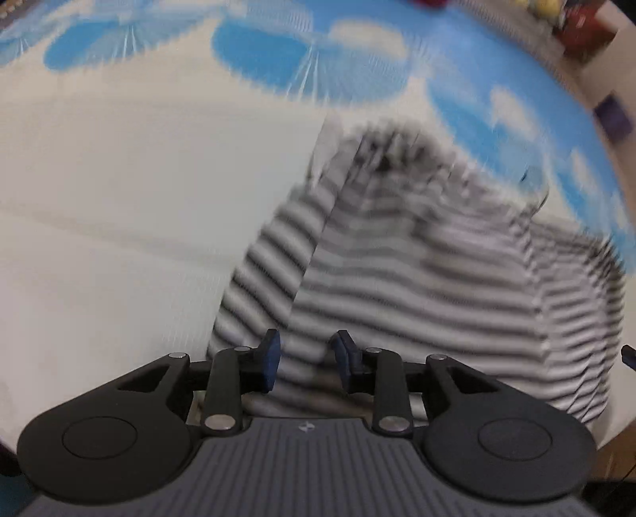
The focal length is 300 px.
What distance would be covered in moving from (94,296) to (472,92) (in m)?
0.553

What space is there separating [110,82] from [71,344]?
250mm

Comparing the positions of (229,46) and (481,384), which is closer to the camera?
(481,384)

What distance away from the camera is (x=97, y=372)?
139mm

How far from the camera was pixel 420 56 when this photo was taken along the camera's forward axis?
1.196 feet

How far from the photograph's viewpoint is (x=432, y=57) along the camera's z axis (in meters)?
0.377

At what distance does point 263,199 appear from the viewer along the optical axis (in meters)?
0.207

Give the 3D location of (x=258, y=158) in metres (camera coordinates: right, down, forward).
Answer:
(-0.040, -0.082, 0.217)

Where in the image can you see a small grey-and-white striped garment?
[417,255]

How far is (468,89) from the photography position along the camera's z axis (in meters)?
0.371

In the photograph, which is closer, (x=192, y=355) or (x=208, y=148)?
(x=192, y=355)

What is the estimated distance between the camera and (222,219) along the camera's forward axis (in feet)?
0.636

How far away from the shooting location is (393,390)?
74 mm

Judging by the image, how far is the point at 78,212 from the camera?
0.541 ft

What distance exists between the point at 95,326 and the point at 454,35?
0.817 m

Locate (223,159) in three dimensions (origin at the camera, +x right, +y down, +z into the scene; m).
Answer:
(-0.066, -0.080, 0.209)

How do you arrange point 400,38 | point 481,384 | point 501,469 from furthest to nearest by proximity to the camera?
point 400,38 > point 481,384 > point 501,469

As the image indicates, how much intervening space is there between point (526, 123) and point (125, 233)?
2.111 feet
